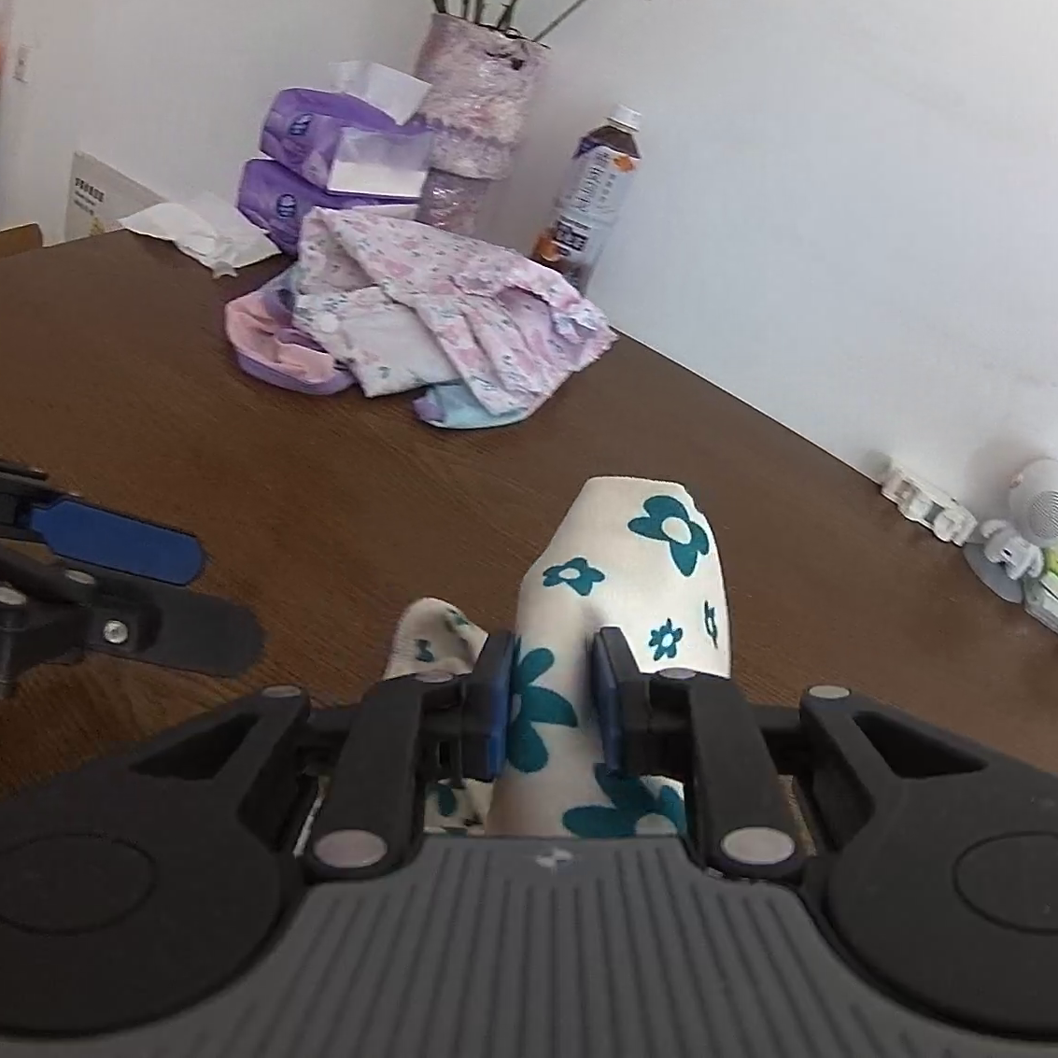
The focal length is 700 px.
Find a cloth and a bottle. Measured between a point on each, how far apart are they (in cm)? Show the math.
Cloth: pixel (513, 331), depth ≈ 50.4 cm
Bottle: pixel (606, 158), depth ≈ 58.9 cm
Difference across the image ≈ 19.9 cm
Depth difference = 58.9 - 50.4 = 8.5 cm
Total distance = √(difference across the image² + depth difference²) = √(19.9² + 8.5²) = 21.6 cm
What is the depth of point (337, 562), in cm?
31.6
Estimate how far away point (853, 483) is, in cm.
62.3
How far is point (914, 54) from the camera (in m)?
0.490
